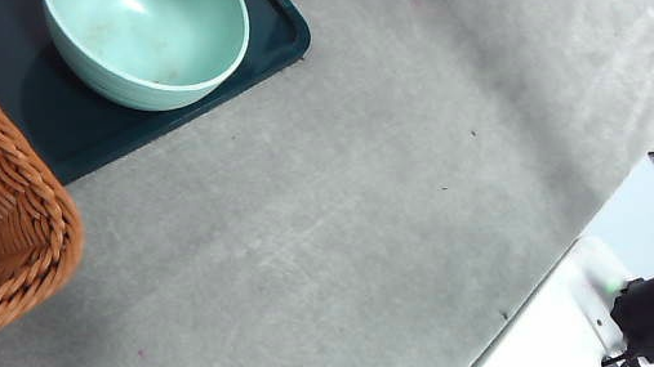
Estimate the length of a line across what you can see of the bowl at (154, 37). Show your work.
Physical span ≈ 11.5 cm
Opposite edges: (50, 32), (248, 32)
Apparent span = 248 - 50 = 198 px
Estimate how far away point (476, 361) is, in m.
0.417
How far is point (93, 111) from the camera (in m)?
0.358
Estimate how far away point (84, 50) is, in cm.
30.5
